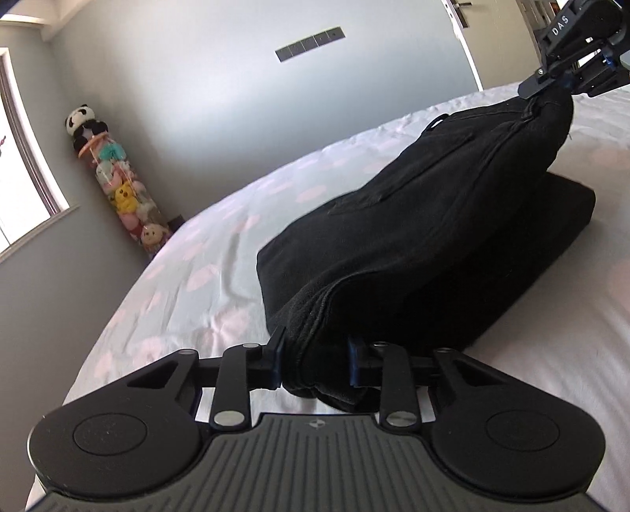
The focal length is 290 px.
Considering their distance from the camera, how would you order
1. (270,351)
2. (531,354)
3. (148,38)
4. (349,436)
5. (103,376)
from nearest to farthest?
(349,436)
(270,351)
(531,354)
(103,376)
(148,38)

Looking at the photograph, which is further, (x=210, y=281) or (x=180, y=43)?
(x=180, y=43)

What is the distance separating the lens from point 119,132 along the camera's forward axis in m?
1.56

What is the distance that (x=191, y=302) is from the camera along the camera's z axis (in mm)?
392

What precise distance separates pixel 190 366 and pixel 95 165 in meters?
2.05

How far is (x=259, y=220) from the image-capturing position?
59.1cm

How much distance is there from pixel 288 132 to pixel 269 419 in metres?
1.83

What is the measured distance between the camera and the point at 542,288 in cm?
17.9

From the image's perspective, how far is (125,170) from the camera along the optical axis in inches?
60.87

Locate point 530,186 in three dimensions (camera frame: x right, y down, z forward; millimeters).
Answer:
(114, -38, 121)

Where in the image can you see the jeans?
(425, 236)

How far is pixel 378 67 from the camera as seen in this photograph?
4.919 ft

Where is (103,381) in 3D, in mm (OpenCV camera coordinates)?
(-310, 179, 316)

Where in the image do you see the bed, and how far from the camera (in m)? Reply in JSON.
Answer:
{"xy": [221, 252], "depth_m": 0.516}

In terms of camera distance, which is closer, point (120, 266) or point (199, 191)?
point (120, 266)

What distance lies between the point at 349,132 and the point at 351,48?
1.845 feet

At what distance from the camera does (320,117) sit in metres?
1.66

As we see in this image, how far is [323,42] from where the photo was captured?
1.42m

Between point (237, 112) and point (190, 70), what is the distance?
444 mm
